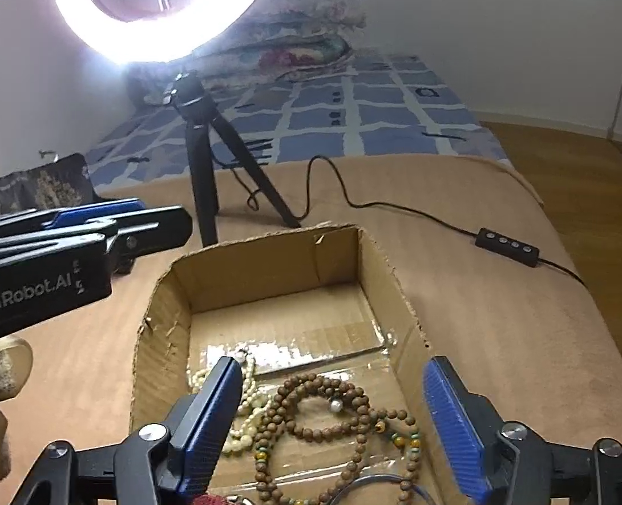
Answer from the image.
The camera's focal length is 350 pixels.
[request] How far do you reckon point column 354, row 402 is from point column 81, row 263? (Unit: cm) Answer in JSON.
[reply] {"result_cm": 18.7}
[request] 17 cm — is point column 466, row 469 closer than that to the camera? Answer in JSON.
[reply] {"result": true}
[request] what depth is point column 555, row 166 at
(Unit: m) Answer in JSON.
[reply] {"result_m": 1.108}
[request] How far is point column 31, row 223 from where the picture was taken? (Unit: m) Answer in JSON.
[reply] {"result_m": 0.136}
